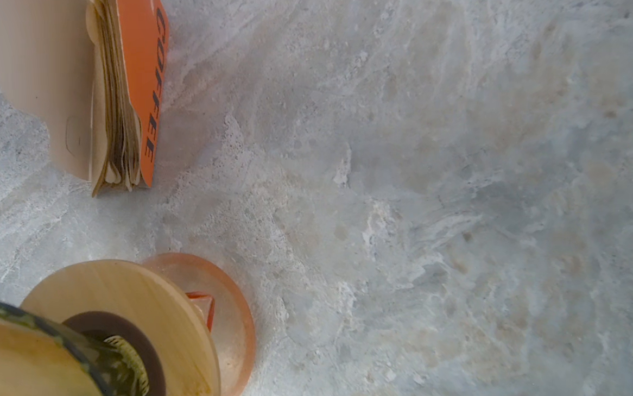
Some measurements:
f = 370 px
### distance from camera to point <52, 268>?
0.232 meters, roughly.

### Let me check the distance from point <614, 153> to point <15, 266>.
That's roughly 0.390 meters.

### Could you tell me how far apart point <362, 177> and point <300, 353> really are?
About 0.112 meters, straight-line.

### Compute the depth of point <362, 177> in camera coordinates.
Estimated at 0.244 meters.

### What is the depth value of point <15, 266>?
About 0.231 meters.

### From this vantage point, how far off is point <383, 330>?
0.234 meters, roughly.

